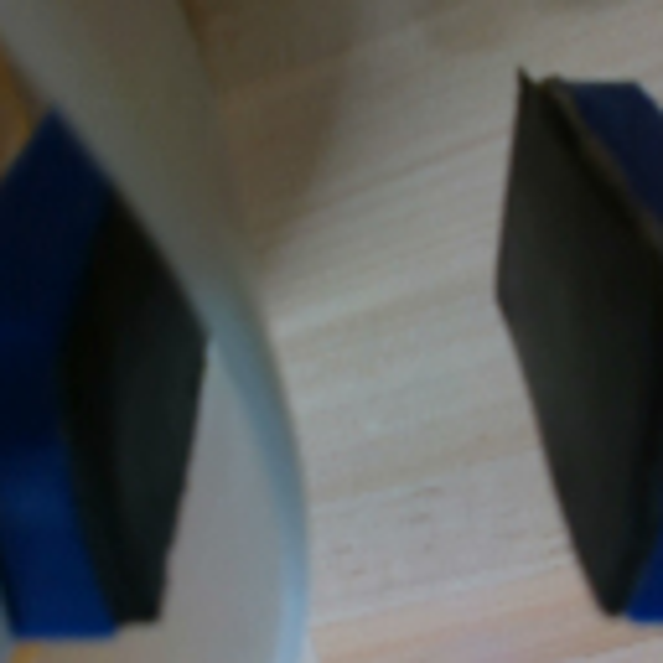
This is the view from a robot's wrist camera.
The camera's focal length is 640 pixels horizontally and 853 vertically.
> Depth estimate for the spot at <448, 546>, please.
14.8 cm
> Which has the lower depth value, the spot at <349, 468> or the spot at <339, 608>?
The spot at <349, 468>
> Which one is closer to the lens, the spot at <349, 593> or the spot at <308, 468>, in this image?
The spot at <308, 468>
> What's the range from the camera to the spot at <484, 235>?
10.5 cm
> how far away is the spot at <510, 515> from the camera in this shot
14.3 cm
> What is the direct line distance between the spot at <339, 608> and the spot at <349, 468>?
4.1 cm
